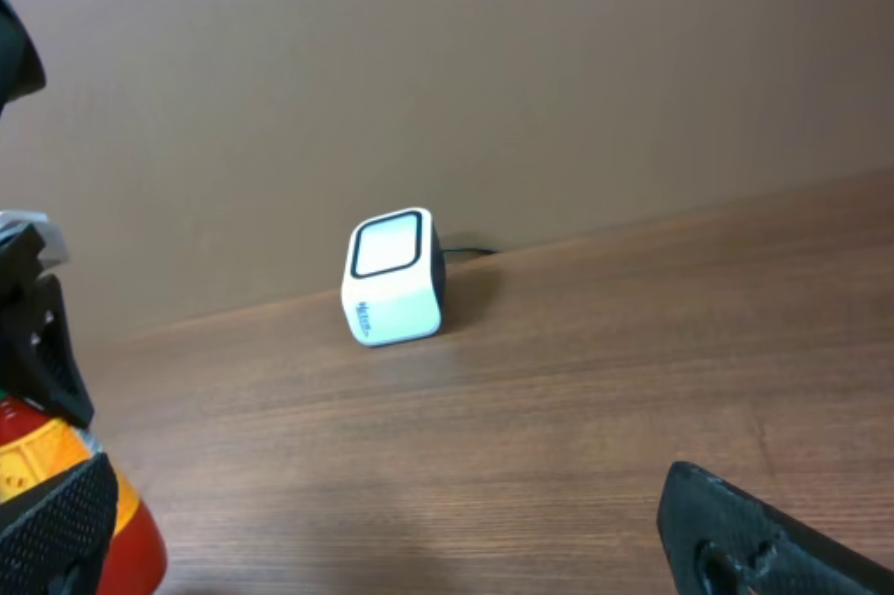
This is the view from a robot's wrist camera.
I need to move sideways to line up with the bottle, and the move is 168 mm left.
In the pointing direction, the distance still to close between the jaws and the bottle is 132 mm.
